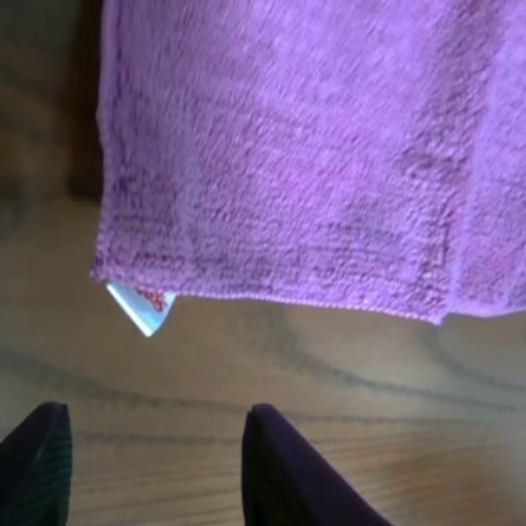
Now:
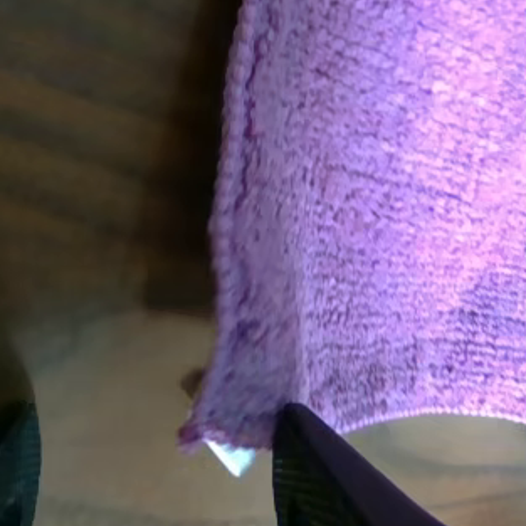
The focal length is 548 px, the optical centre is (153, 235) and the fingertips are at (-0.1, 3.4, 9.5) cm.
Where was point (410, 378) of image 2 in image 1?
[294, 274]
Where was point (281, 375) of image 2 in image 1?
[159, 224]
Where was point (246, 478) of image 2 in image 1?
[158, 339]
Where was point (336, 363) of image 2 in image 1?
[224, 251]
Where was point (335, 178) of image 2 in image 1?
[202, 106]
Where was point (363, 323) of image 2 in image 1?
[246, 224]
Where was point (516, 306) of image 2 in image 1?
[383, 222]
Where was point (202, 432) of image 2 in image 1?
[103, 262]
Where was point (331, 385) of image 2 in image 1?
[219, 263]
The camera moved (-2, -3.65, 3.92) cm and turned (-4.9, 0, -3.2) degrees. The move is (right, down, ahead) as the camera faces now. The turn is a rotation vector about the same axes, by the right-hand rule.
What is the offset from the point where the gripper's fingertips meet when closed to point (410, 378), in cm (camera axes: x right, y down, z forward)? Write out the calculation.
Match in image 1: (294, 274)
Lens distortion: small
Without the rotation = (294, 274) rotated by (4.9, 0, 3.2) degrees = (292, 235)
Disparity in y = 235 − 378 = -143 px
Pixels from centre = 235 − 235 = 0 px
Depth = (focal length × move down − pixels from centre × move ahead) / disparity = (548 × (-3.65) − 0 × 3.92) / (-143) = (-2000.2 − 0) / (-143) = -2000.2 / (-143) = 14.0 cm
Right of the camera = (x − centre x) × depth / focal length = (410 − 153) × 14.0 / 548 = 6.6 cm
Down from the camera = (y − centre y) × depth / focal length = (378 − 235) × 14.0 / 548 = 3.7 cm
Offset = (right, down, depth) − fingertips = (6.6, 3.7, 14.0) − (-0.1, 3.4, 9.5) = (6.7, 0.3, 4.5) cm
Is that point where the fingertips would close? no
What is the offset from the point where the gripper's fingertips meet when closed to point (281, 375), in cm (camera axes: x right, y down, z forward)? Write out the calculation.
Match in image 1: (159, 224)
Lens distortion: small
Without the rotation = (159, 224) rotated by (4.9, 0, 3.2) degrees = (161, 177)
Disparity in y = 177 − 375 = -198 px
Pixels from centre = 177 − 235 = -58 px
Depth = (focal length × move down − pixels from centre × move ahead) / disparity = (548 × (-3.65) − (-58) × 3.92) / (-198) = (-2000.2 − (-227.36)) / (-198) = -1772.84 / (-198) = 9.0 cm
Right of the camera = (x − centre x) × depth / focal length = (281 − 153) × 9.0 / 548 = 2.1 cm
Down from the camera = (y − centre y) × depth / focal length = (375 − 235) × 9.0 / 548 = 2.3 cm
Offset = (right, down, depth) − fingertips = (2.1, 2.3, 9.0) − (-0.1, 3.4, 9.5) = (2.2, -1.1, -0.5) cm
Is that point where the fingertips would close? maybe
